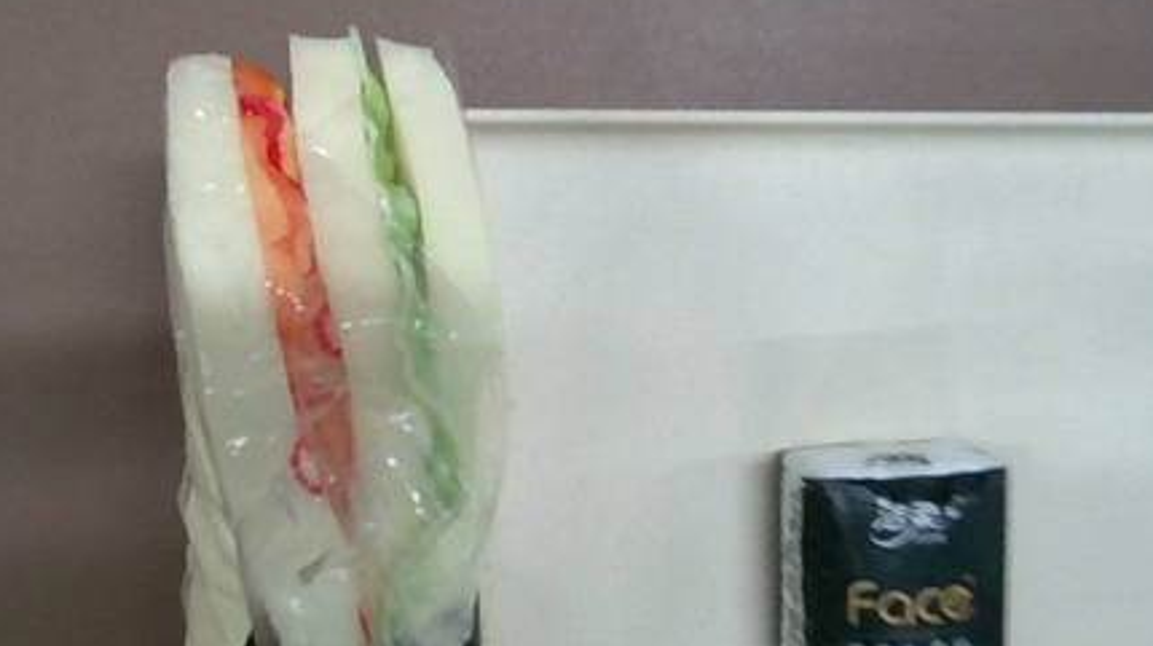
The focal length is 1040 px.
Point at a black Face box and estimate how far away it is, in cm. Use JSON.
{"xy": [896, 585], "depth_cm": 26.9}
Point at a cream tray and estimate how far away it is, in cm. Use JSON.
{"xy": [854, 296], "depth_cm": 28.8}
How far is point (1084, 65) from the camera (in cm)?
28.8
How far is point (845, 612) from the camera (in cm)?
26.9
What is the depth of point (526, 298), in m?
0.280
